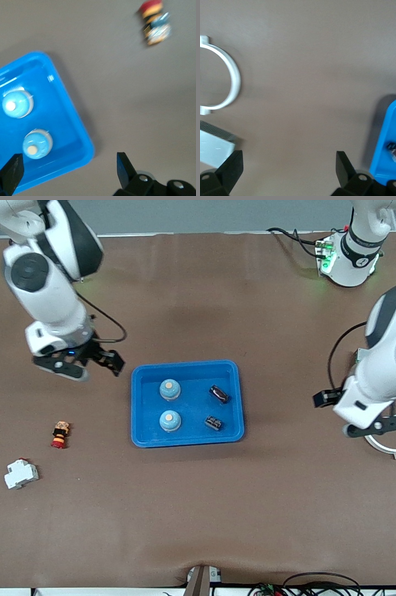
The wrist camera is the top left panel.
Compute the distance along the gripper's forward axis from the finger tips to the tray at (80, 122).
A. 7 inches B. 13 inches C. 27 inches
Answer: A.
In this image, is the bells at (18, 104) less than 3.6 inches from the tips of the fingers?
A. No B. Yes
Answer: A.
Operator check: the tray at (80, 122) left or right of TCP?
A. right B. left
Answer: A.
